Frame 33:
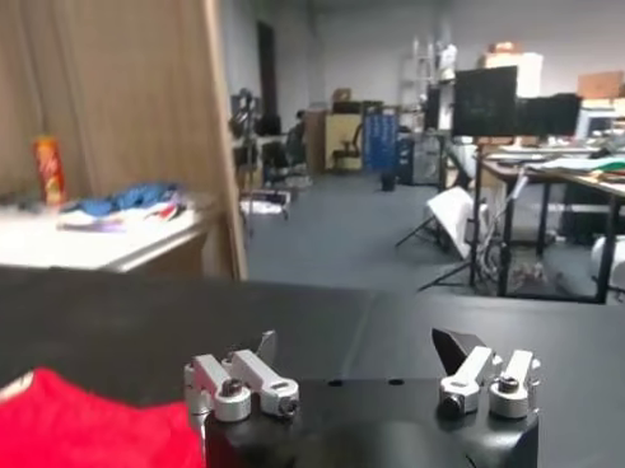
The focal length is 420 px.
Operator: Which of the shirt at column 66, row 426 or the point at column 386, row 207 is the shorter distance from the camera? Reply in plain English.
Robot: Of the shirt at column 66, row 426 and the point at column 386, row 207, the camera is closer to the shirt at column 66, row 426.
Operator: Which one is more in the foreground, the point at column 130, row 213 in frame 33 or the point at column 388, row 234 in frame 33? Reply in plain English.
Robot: Comparing the point at column 130, row 213 in frame 33 and the point at column 388, row 234 in frame 33, the smaller distance from the camera belongs to the point at column 130, row 213 in frame 33.
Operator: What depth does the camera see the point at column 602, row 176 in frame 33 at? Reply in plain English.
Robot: The z-distance from the camera to the point at column 602, row 176 in frame 33 is 1.41 m.
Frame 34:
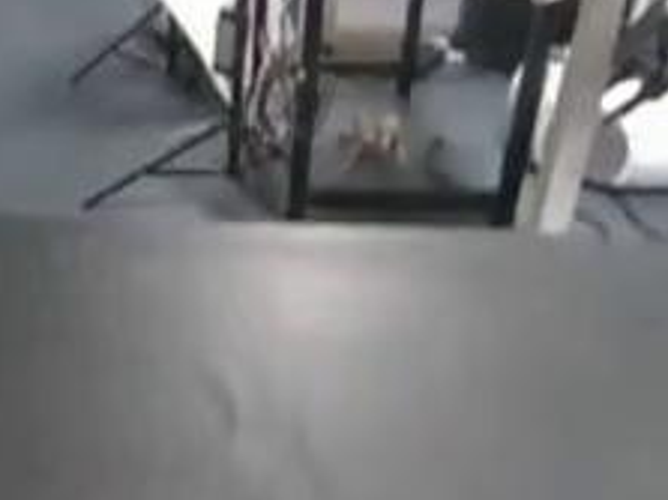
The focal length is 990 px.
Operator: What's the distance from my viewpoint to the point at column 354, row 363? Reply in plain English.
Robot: The camera's distance to the point at column 354, row 363 comes out to 0.44 m.
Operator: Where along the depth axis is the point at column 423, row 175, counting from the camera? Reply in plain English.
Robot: The z-distance from the camera to the point at column 423, row 175 is 2.72 m.
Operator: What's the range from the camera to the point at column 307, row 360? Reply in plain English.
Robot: Seen from the camera, the point at column 307, row 360 lies at a depth of 0.44 m.
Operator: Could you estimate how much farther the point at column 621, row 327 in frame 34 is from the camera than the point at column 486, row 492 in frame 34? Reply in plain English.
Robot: The point at column 621, row 327 in frame 34 is farther from the camera than the point at column 486, row 492 in frame 34 by 0.12 m.
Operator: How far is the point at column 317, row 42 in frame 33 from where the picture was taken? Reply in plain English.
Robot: The point at column 317, row 42 in frame 33 sits 6.96 m from the camera.
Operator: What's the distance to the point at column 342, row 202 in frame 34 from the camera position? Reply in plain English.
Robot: The distance from the camera to the point at column 342, row 202 in frame 34 is 2.46 m.
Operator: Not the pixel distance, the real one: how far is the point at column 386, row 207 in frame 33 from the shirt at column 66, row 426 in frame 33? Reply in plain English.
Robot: distance from the point at column 386, row 207 in frame 33 to the shirt at column 66, row 426 in frame 33 is roughly 4.50 m
